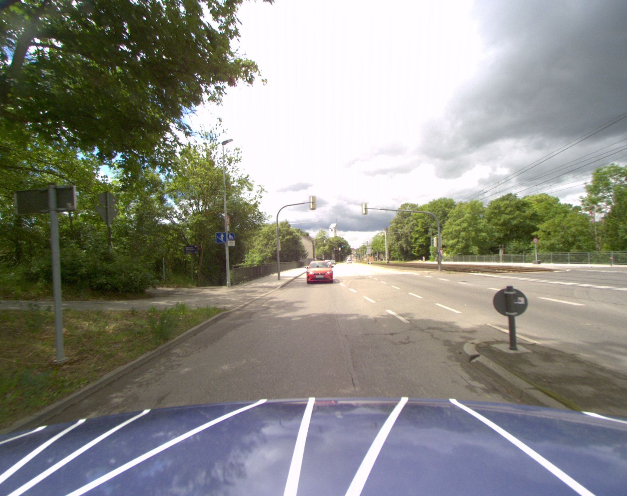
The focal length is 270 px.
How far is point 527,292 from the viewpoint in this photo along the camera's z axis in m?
12.5

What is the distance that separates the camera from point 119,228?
587 inches

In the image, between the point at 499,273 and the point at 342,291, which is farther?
the point at 499,273

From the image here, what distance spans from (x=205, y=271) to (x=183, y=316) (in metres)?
11.3

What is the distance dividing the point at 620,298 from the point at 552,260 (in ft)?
94.6

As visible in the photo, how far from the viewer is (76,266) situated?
9.59m

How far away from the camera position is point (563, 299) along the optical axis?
10.3m

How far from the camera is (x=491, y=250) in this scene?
6504 centimetres

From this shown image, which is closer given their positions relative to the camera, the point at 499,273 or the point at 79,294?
the point at 79,294

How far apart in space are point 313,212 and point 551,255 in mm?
30777

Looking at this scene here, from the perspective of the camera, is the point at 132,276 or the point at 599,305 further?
the point at 132,276

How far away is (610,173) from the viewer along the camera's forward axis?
26.3 metres

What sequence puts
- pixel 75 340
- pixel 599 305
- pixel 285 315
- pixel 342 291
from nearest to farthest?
pixel 75 340
pixel 285 315
pixel 599 305
pixel 342 291

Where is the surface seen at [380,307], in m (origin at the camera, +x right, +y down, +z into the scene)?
(2.49, 2.23, 10.19)

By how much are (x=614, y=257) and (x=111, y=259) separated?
4020 cm

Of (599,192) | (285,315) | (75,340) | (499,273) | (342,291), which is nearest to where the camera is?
(75,340)

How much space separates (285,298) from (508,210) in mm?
61755

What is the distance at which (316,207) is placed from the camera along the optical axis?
71.3ft

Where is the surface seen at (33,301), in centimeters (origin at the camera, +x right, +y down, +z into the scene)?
(-851, 164, 824)

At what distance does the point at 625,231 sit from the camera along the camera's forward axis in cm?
2521

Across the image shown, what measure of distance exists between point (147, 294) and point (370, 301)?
1022 centimetres

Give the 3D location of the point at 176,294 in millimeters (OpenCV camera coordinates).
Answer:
(-6640, 2238, 13177)

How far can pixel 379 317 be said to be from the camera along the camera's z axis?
837 cm
